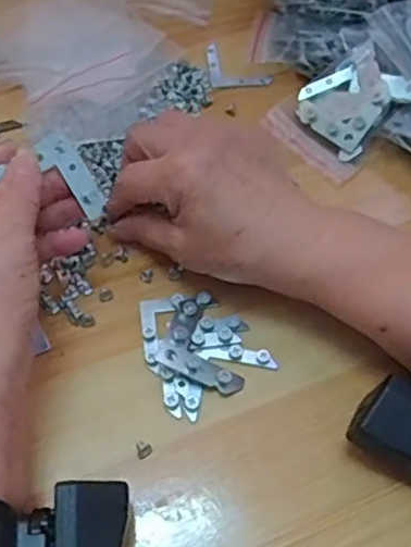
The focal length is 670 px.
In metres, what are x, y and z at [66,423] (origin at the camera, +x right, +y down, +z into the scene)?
(-0.067, 0.073, 0.322)

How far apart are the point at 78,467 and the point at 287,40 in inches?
11.99

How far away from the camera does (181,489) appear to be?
30.9 centimetres

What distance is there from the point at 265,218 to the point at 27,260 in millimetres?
113

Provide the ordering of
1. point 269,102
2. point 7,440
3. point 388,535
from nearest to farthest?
1. point 7,440
2. point 388,535
3. point 269,102

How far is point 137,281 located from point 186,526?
13.2cm

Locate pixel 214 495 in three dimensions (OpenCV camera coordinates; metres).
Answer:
(0.004, 0.102, 0.307)

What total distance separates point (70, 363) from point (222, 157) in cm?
12.9

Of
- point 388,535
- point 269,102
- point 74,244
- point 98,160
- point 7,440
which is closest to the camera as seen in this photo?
point 7,440

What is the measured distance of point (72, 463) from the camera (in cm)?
31.1

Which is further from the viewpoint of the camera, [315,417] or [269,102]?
[269,102]

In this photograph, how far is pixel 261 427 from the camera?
326 mm

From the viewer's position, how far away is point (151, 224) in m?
0.354

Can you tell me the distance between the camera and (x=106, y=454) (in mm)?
315

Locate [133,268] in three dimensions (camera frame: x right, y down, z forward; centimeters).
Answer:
(-4.0, -0.3, 37.1)

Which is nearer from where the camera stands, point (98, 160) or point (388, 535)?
point (388, 535)

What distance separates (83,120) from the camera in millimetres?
424

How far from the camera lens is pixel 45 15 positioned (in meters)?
0.459

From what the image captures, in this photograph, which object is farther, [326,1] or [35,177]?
[326,1]

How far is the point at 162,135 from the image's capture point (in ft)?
1.144

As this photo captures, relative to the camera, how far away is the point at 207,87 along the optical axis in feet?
1.474

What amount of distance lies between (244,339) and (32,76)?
0.748 ft

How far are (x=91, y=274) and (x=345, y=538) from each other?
0.185 meters
